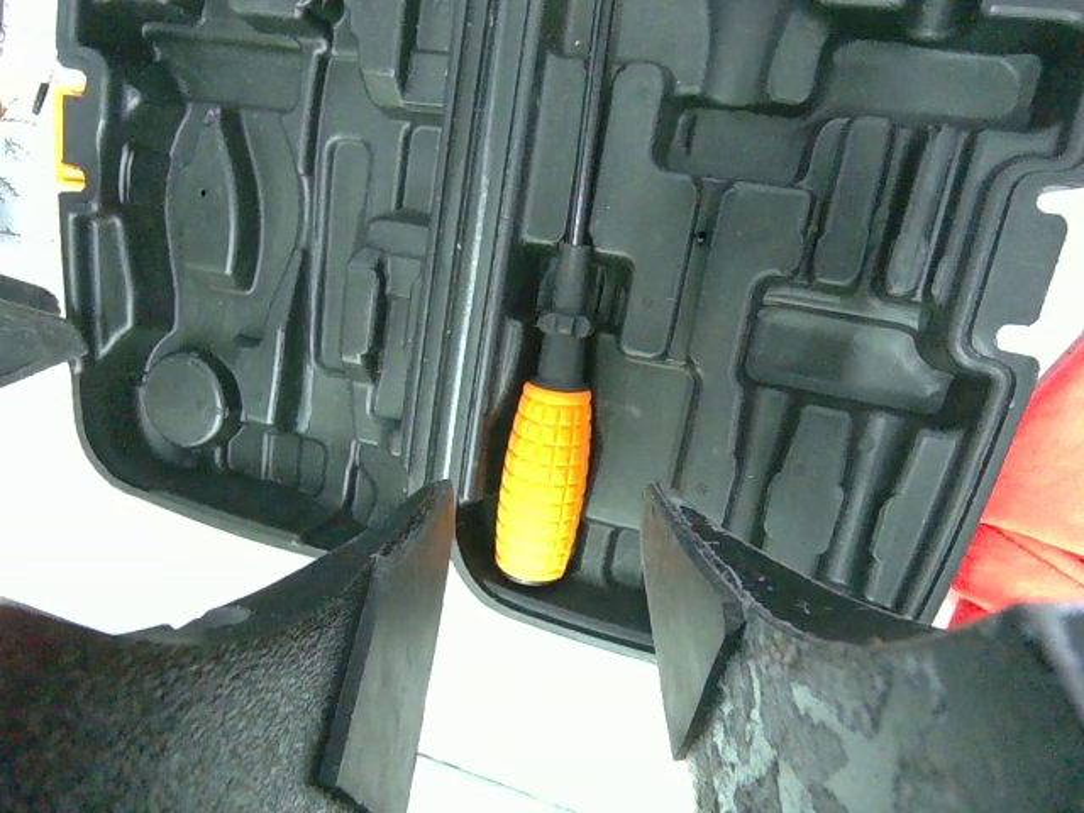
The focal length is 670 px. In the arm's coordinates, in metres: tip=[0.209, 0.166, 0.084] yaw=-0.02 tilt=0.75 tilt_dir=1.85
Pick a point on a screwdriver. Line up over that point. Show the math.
Screwdriver: at (547, 461)
Where the gripper would land: (597, 445)
Offset right in the image: about -0.014 m
Offset up in the image: about -0.004 m
Image right, in the arm's axes = (cos(yaw), sin(yaw)) = (cos(-0.02), sin(-0.02)) = (1.000, -0.020)
Image up, in the arm's axes = (-sin(yaw), cos(yaw)) = (0.020, 1.000)
Move = offset right * image right + offset up * image up = -0.014 * (1.000, -0.020) + (-0.004) * (0.020, 1.000) = (-0.014, -0.004) m
Goal = tip + move = (0.209, 0.166) + (-0.014, -0.004) = (0.195, 0.162) m
Distance to move = sqrt((-0.014)^2 + (-0.004)^2) = 0.015 m
Lined up before the move (within 0.02 m)? 0.015 < 0.02, so yes
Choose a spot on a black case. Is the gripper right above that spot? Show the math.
Black case: at (314, 227)
Where the gripper would land: (597, 445)
Offset right in the image: about -0.104 m
Offset up in the image: about 0.069 m
Image right, in the arm's axes = (cos(yaw), sin(yaw)) = (cos(-0.02), sin(-0.02)) = (1.000, -0.020)
Image up, in the arm's axes = (-sin(yaw), cos(yaw)) = (0.020, 1.000)
Move = offset right * image right + offset up * image up = -0.104 * (1.000, -0.020) + 0.069 * (0.020, 1.000) = (-0.103, 0.071) m
Goal = tip + move = (0.209, 0.166) + (-0.103, 0.071) = (0.106, 0.237) m
Distance to move = sqrt((-0.103)^2 + 0.071^2) = 0.125 m
Lined up (within 0.02 m)? 0.125 >= 0.02, so no
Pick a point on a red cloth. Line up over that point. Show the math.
Red cloth: at (1025, 554)
Where the gripper would land: (597, 445)
Offset right in the image: about 0.120 m
Offset up in the image: about -0.026 m
Image right, in the arm's axes = (cos(yaw), sin(yaw)) = (cos(-0.02), sin(-0.02)) = (1.000, -0.020)
Image up, in the arm's axes = (-sin(yaw), cos(yaw)) = (0.020, 1.000)
Move = offset right * image right + offset up * image up = 0.120 * (1.000, -0.020) + (-0.026) * (0.020, 1.000) = (0.119, -0.028) m
Goal = tip + move = (0.209, 0.166) + (0.119, -0.028) = (0.328, 0.138) m
Distance to move = sqrt(0.119^2 + (-0.028)^2) = 0.122 m
Lined up before the move (within 0.02 m)? 0.122 >= 0.02, so no
